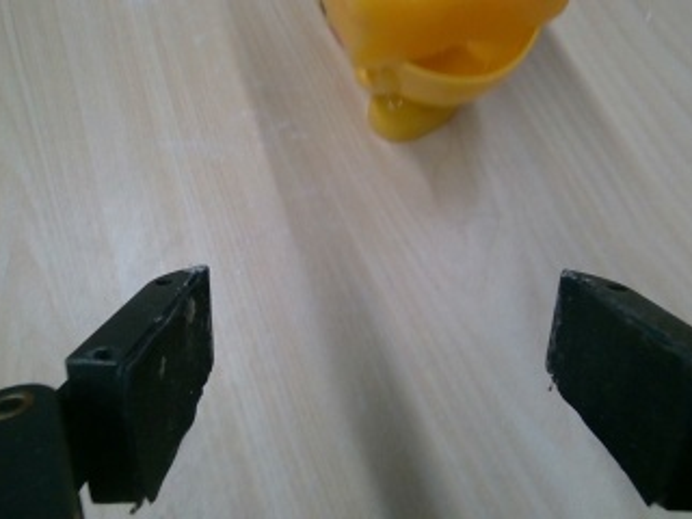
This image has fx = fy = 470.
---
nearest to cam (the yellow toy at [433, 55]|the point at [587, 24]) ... yellow toy at [433, 55]
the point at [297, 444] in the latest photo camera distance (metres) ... 0.165
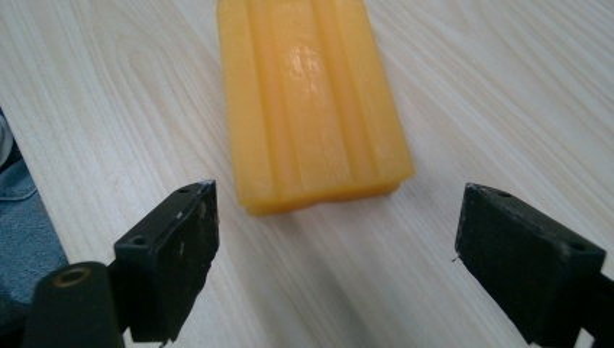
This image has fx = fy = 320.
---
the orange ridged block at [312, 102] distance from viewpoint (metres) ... 0.136
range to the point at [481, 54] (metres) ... 0.178
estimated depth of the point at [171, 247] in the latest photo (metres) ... 0.067
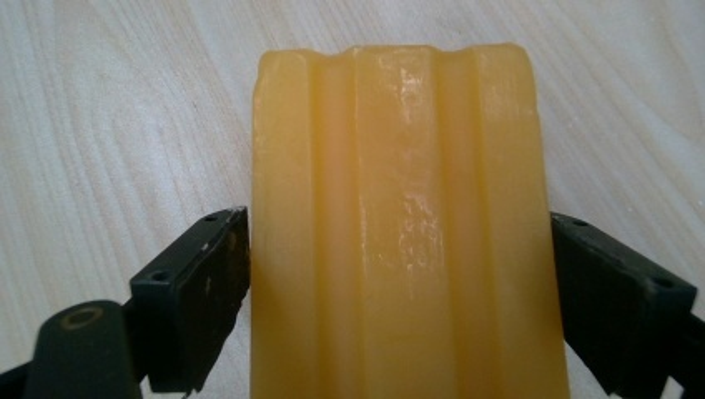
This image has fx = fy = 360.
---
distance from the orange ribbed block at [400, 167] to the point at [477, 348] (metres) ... 0.041
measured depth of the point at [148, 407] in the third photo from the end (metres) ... 0.069
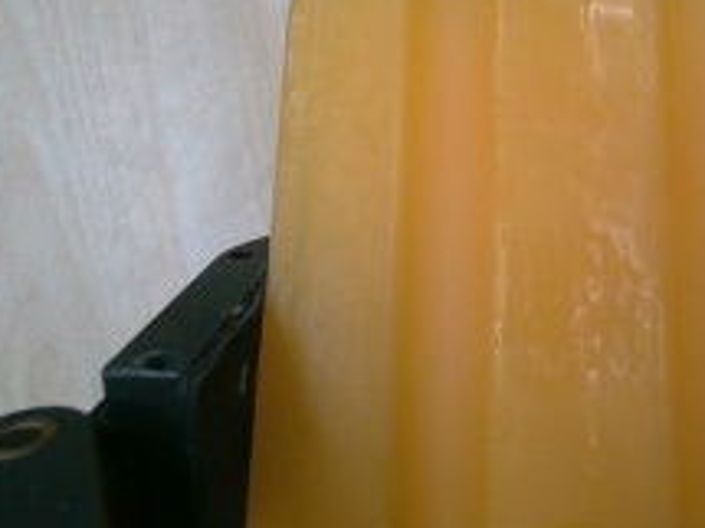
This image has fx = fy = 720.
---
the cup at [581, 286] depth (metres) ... 0.073
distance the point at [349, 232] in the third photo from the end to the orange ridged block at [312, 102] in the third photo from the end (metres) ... 0.063
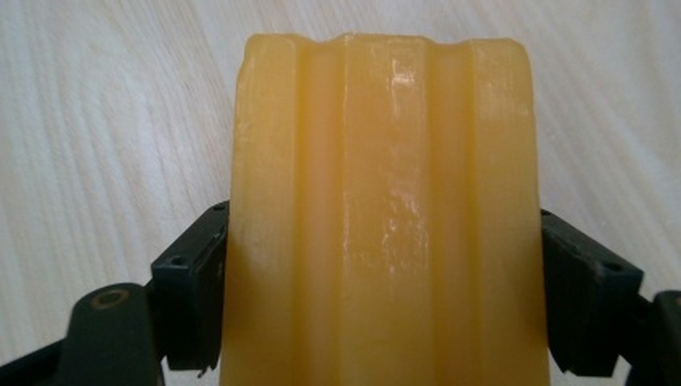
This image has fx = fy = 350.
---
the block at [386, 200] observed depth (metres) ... 0.075
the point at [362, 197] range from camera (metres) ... 0.075
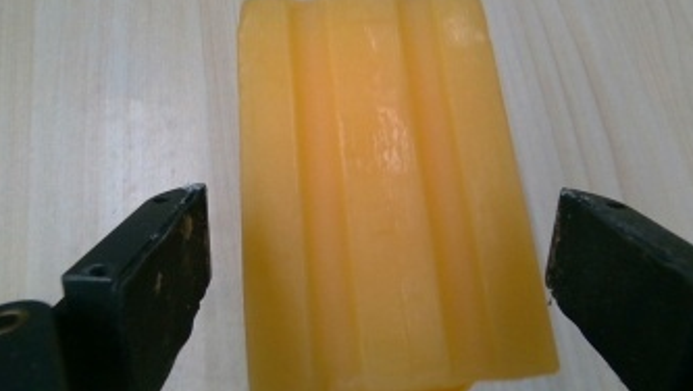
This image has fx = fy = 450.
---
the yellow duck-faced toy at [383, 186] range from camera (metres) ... 0.114
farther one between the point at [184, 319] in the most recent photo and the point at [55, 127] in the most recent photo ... point at [55, 127] in the most recent photo
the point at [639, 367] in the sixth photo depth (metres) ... 0.073
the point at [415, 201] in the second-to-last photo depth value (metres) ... 0.076
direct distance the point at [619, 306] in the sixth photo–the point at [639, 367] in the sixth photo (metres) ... 0.009
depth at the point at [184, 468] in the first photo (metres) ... 0.163
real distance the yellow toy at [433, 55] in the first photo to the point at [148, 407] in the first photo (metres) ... 0.129
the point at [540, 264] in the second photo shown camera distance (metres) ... 0.065
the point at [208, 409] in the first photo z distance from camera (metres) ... 0.169
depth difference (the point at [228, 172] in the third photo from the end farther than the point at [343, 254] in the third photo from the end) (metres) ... 0.107
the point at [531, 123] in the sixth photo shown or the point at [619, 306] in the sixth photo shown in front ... point at [619, 306] in the sixth photo shown
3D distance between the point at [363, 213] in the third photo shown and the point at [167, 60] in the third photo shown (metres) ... 0.095
